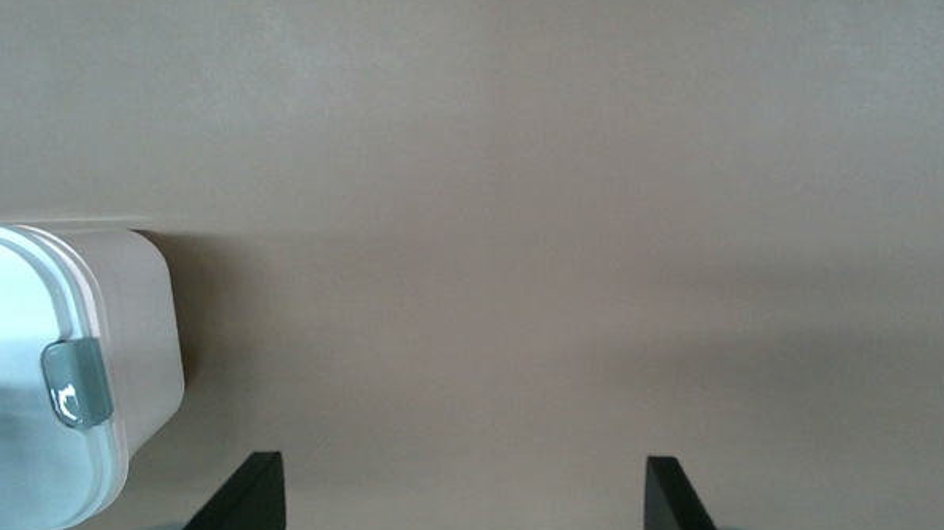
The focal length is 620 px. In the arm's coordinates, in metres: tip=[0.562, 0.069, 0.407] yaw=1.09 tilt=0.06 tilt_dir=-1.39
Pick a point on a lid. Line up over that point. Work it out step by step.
Lid: at (61, 460)
Going straight down, the gripper lands at: (517, 245)
Offset right in the picture ~ -0.329 m
Offset up in the picture ~ -0.133 m
Picture right, in the arm's axes = (cos(yaw), sin(yaw)) = (cos(1.09), sin(1.09)) = (0.462, 0.887)
Picture up, in the arm's axes = (-sin(yaw), cos(yaw)) = (-0.887, 0.462)
Move = offset right * picture right + offset up * picture up = -0.329 * (0.462, 0.887) + (-0.133) * (-0.887, 0.462) = (-0.034, -0.353) m
Target = tip + move = (0.562, 0.069) + (-0.034, -0.353) = (0.528, -0.284) m
Distance to move = sqrt((-0.034)**2 + (-0.353)**2) = 0.355 m
Lined up to begin with (within 0.02 m)? 0.355 >= 0.02, so no
